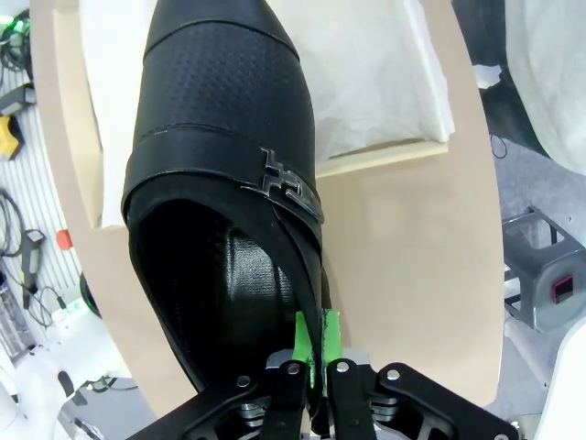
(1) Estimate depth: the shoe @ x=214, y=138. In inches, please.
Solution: 3.9 in
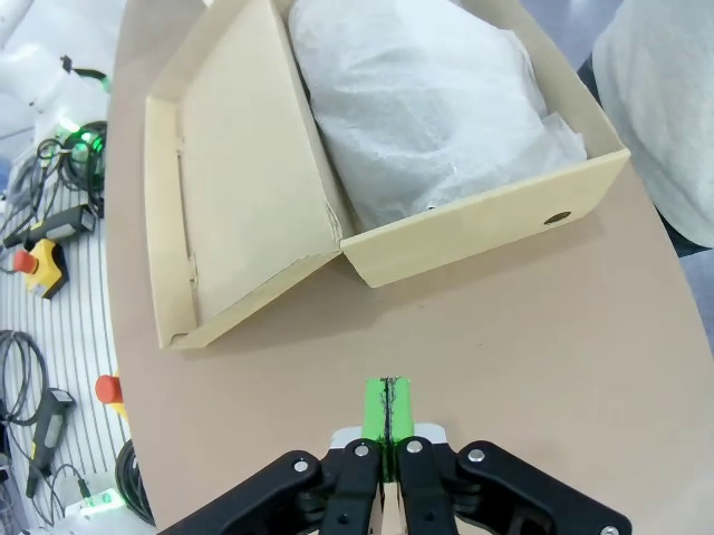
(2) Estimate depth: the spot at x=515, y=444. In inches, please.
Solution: 10.9 in
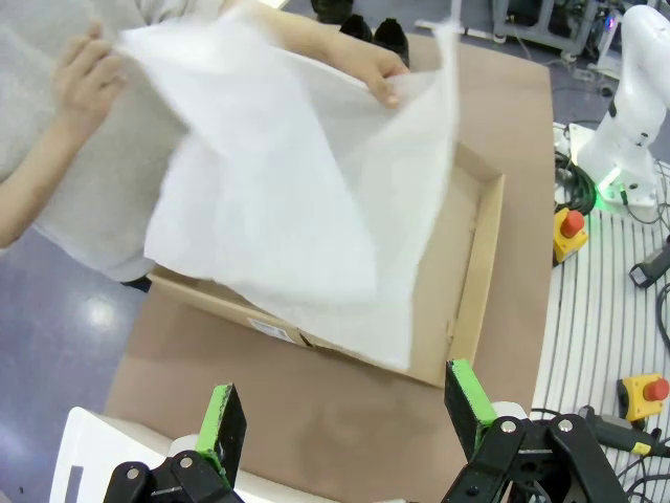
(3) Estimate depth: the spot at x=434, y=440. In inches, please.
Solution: 17.2 in
